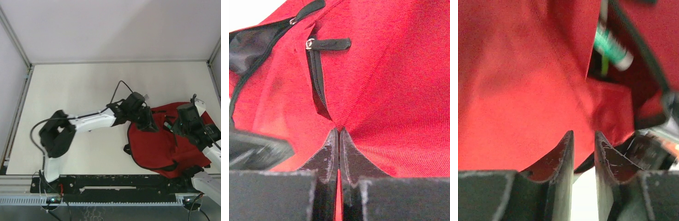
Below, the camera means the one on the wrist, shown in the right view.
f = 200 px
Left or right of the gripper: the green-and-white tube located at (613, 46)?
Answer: Right
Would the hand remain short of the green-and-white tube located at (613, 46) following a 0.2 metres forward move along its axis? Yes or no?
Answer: No
